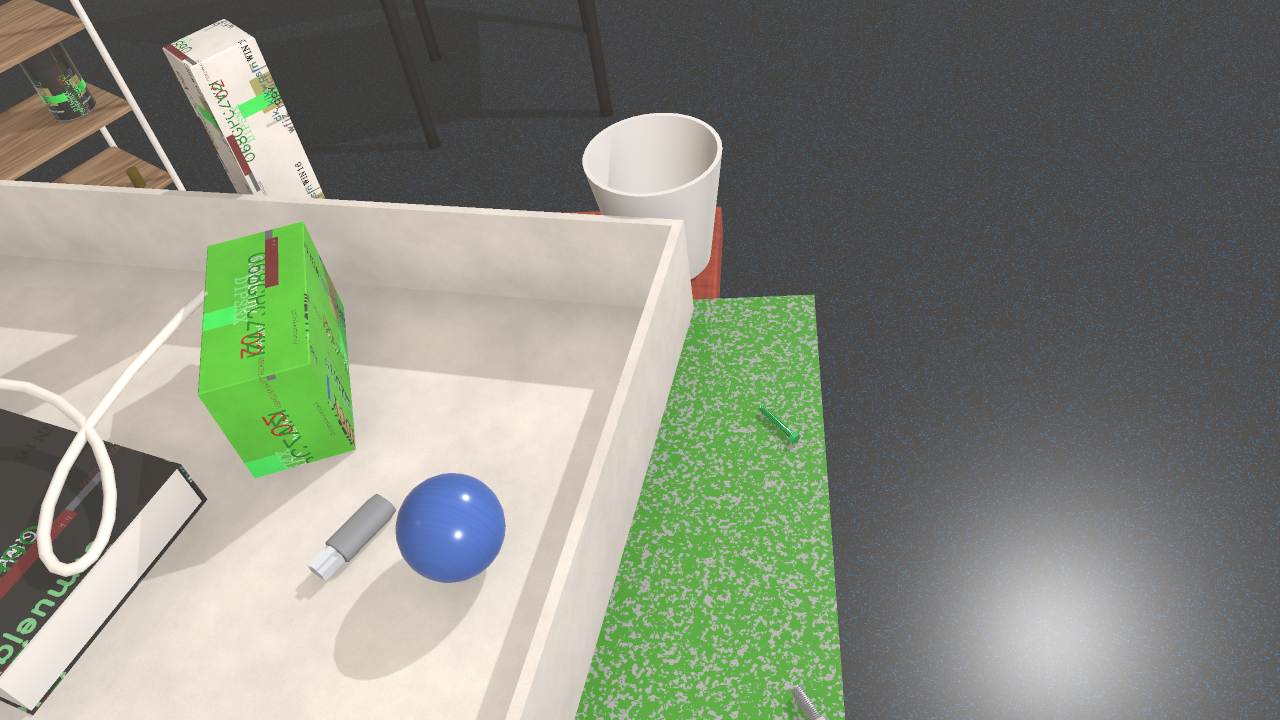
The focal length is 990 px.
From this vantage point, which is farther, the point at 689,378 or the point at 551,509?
the point at 689,378

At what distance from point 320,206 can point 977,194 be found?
56.53 inches

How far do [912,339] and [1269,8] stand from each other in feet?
4.168

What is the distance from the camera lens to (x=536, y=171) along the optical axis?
203.0cm

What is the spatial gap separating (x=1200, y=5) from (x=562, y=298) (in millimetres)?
2087

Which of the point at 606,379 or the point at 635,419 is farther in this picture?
the point at 606,379

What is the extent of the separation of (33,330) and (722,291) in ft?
3.813

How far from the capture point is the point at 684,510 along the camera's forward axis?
1.787 feet

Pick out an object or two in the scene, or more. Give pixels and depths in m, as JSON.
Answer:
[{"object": "box", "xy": [275, 351], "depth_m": 0.554}]

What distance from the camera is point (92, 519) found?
1.777 ft

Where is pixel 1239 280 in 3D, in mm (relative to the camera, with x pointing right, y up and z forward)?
(964, 128, 1587)

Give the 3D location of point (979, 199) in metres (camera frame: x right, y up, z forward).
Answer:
(0.620, 0.293, 1.800)

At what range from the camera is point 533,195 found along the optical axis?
1975mm

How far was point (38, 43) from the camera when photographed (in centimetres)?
141.8

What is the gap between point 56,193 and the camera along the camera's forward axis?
714mm

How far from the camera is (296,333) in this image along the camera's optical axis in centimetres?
56.2

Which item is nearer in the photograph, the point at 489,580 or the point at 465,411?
the point at 489,580

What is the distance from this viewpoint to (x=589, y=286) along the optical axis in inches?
25.69
